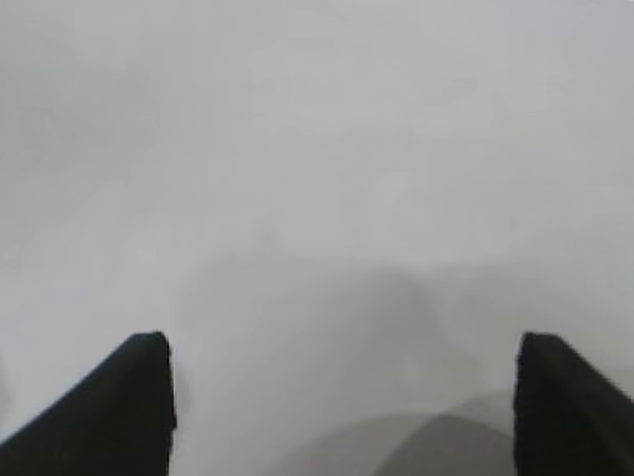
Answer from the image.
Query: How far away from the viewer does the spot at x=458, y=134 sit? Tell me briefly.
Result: 36.7 cm from the camera.
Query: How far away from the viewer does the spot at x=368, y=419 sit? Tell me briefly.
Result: 30.0 cm from the camera.
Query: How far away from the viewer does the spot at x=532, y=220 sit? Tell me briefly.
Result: 37.3 cm from the camera.
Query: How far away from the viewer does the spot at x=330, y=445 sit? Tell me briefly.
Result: 28.9 cm from the camera.
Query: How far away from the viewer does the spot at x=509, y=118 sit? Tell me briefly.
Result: 38.7 cm from the camera.
